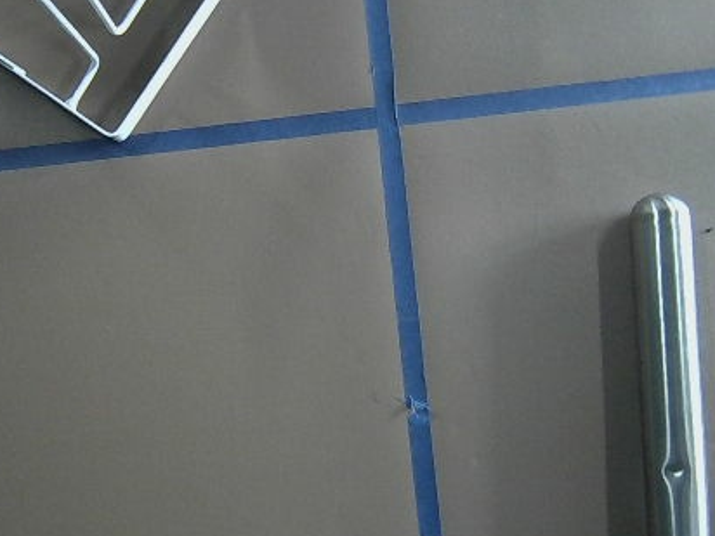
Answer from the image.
the muddler @ (677, 450) observed depth	35 cm.
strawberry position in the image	Strawberry not visible.
true distance the point at (695, 483) to the point at (531, 356)	8 cm.
